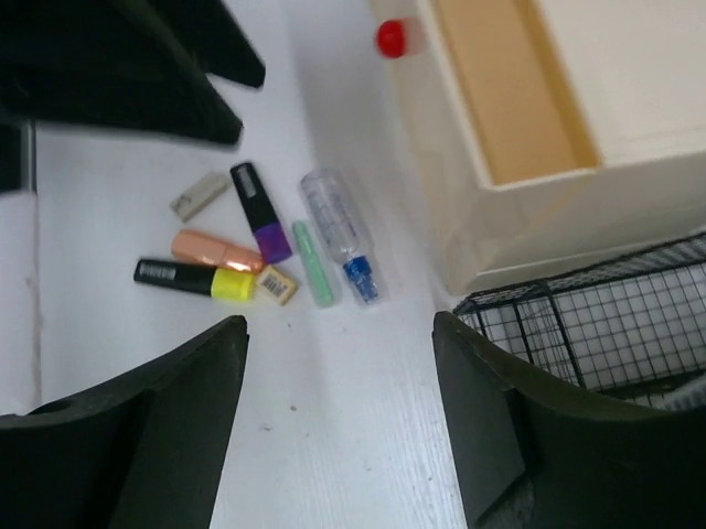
| the red knob near (391, 33) distance (gripper tips) | 159 mm |
